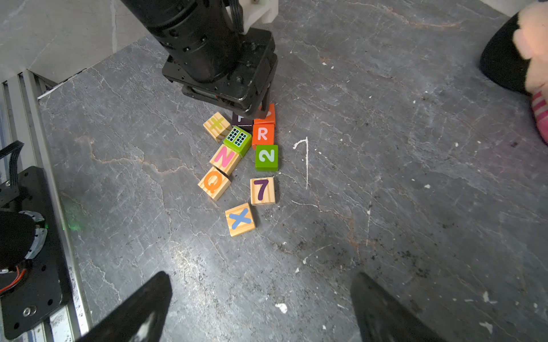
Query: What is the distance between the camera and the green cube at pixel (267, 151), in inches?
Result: 9.8 inches
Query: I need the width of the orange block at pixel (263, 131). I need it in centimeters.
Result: 2.9 centimeters
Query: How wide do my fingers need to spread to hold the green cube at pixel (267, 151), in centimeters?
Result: 2.9 centimeters
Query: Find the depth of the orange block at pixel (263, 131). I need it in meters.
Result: 0.259 meters
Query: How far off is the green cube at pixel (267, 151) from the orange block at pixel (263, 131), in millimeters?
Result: 29 millimeters
